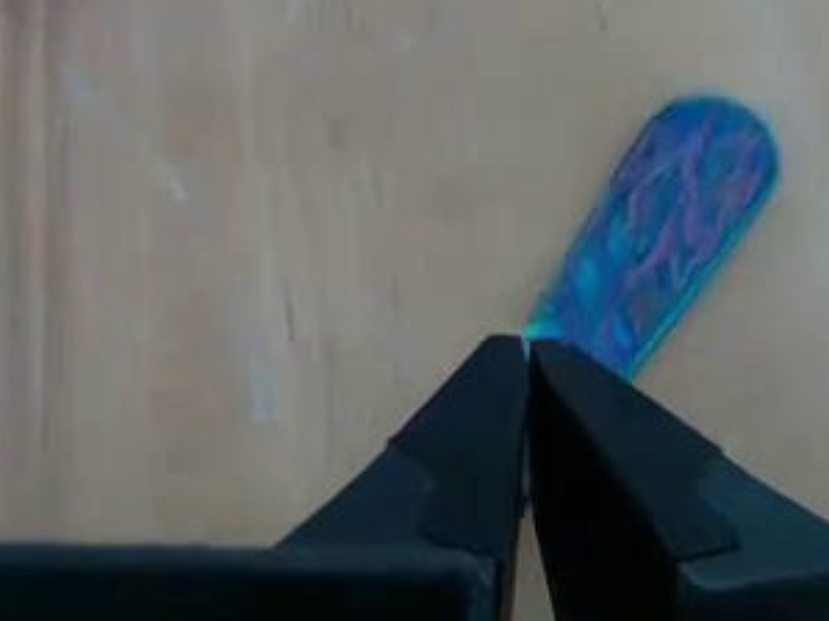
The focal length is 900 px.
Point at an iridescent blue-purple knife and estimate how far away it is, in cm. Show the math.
Pixel: (694, 178)
Endpoints: (600, 200), (714, 273)
Span in the image = √((714 − 600)² + (273 − 200)²) = 135 px
True span ≈ 1.8 cm
Distance from the camera = focal length × true span / span in the image = 900 × 1.8 / 135 = 12.0 cm
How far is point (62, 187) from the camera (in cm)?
13.8
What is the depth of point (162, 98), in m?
0.142
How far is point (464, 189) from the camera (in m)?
0.134
